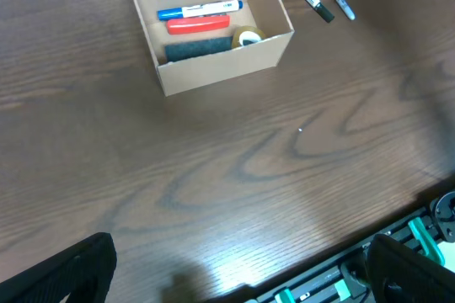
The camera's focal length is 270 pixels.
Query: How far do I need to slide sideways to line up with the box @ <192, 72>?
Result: left 6.4cm
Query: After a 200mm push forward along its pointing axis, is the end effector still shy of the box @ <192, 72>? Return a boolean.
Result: true
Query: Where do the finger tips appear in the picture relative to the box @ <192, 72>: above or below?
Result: below
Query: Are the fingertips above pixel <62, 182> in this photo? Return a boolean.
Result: false
